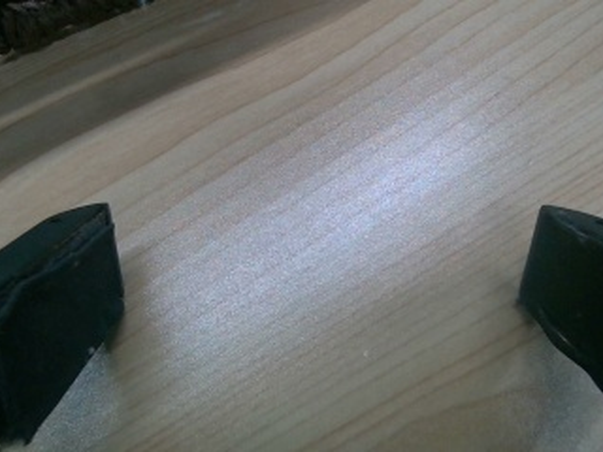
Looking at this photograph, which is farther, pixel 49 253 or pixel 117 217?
pixel 117 217

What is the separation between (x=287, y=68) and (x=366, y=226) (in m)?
0.055

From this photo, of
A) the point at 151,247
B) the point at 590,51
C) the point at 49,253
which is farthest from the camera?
the point at 590,51

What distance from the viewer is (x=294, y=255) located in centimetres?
10.0

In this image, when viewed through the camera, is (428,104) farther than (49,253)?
Yes

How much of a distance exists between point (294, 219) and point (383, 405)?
0.047 metres

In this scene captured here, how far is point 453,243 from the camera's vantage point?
0.336 feet

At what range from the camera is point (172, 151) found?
11.0cm

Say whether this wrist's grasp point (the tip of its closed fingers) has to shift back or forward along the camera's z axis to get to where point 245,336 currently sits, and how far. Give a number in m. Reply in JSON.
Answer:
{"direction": "back", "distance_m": 0.019}

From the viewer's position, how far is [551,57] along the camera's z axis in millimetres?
128

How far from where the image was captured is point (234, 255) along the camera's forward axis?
100mm

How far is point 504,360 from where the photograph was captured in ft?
0.303

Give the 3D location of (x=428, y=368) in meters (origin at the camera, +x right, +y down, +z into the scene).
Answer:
(0.028, 0.032, 0.091)

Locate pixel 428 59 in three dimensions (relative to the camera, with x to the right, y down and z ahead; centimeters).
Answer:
(3.9, -5.1, 12.6)

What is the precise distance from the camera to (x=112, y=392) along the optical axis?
8.7cm

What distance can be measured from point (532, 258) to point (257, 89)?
0.084 metres

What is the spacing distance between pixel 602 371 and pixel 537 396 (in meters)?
0.024

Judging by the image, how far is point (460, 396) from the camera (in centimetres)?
8.9

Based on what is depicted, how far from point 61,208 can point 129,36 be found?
0.059 metres

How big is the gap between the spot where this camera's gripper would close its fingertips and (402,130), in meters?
0.035

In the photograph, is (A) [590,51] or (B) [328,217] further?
(A) [590,51]

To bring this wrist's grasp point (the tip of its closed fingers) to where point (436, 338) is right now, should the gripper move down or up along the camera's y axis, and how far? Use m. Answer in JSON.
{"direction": "down", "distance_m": 0.024}

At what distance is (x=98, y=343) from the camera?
0.271 ft

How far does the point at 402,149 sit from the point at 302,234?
3.7cm

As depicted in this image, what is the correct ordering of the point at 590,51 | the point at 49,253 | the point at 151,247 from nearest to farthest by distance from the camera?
the point at 49,253
the point at 151,247
the point at 590,51

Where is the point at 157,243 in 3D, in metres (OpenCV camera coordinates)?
(-0.035, 0.004, 0.100)

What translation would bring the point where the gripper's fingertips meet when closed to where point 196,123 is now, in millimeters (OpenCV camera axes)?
(-38, -31, 2)
